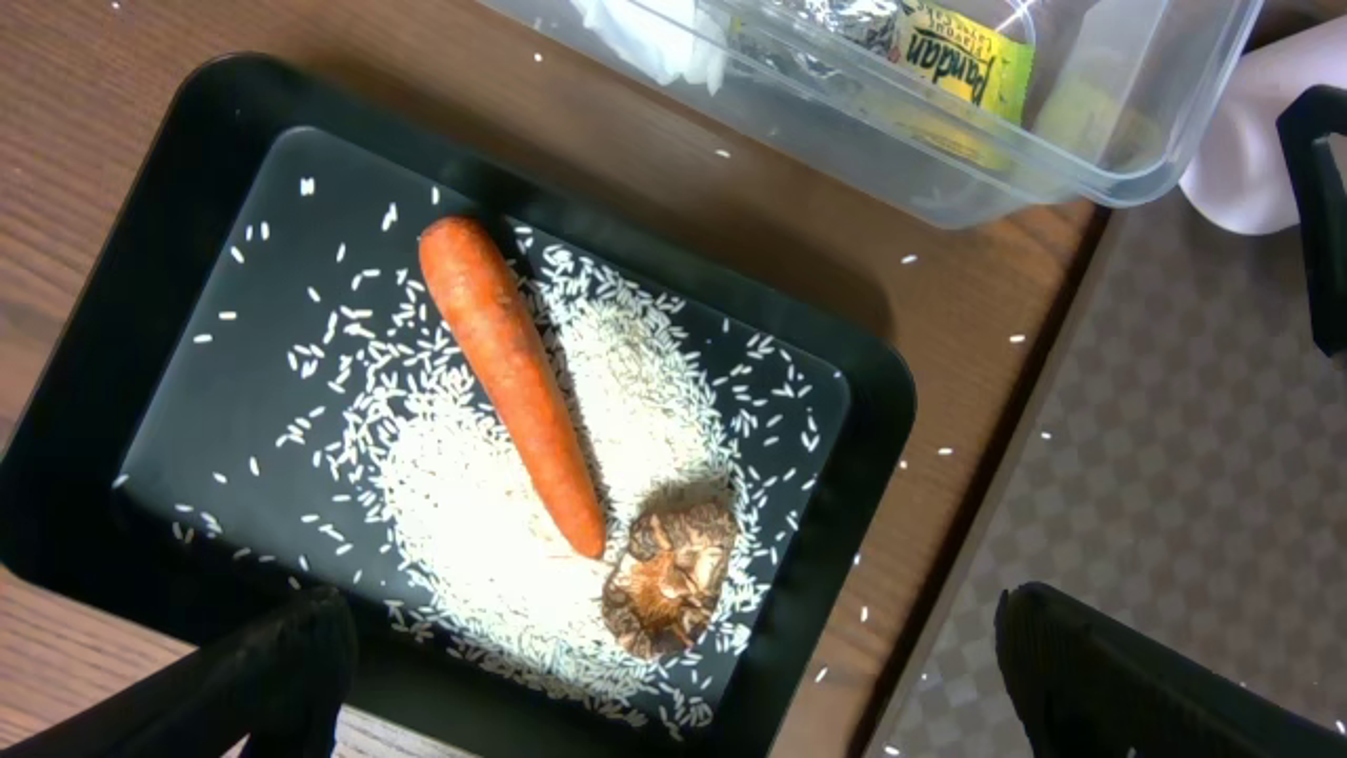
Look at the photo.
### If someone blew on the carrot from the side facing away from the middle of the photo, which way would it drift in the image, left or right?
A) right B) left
A

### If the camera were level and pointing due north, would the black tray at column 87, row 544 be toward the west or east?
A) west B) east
A

